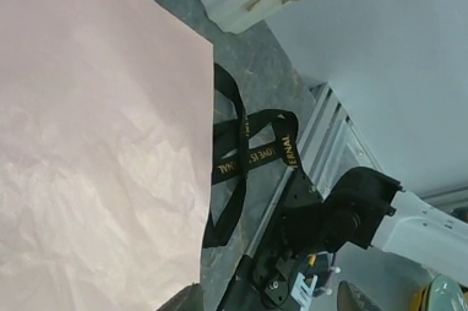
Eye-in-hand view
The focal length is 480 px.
| left or right from the jaws to the paper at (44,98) | Left. |
| the paper forward separation from the fingertips along the tool axis | 25.0 centimeters. |
